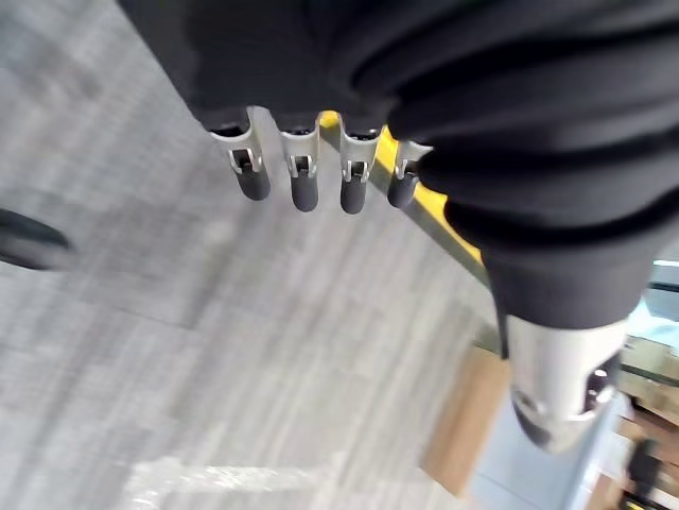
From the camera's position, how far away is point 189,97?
0.09 metres

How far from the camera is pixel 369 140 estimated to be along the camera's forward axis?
0.465ft

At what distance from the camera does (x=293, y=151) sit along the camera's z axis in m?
0.15

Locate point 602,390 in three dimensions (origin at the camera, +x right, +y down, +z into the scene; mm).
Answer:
(56, 26, 74)

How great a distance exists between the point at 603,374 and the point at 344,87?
83 mm

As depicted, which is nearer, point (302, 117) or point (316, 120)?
point (302, 117)

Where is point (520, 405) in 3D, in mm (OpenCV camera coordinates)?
(48, 36, 92)

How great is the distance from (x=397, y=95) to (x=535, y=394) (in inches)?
3.04

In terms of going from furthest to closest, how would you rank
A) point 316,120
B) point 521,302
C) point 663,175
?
point 316,120
point 521,302
point 663,175

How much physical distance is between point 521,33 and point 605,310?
4.9 centimetres

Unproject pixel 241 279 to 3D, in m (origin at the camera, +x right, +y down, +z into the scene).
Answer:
(-0.225, 0.012, 0.710)

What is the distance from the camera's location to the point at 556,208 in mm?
51

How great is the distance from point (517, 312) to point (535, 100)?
0.04 metres

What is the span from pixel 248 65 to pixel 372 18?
1.40 inches

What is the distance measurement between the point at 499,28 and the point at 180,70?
71 mm

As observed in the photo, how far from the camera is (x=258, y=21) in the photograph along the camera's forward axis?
0.06 meters

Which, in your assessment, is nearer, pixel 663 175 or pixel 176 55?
pixel 663 175

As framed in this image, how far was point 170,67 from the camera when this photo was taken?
0.257 ft

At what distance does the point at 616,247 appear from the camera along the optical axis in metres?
0.05

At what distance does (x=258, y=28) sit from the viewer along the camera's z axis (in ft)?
0.20

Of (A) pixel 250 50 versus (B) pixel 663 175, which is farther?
(A) pixel 250 50

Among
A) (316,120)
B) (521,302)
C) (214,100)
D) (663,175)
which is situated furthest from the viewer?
(316,120)

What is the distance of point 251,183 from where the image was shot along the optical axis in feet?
0.52
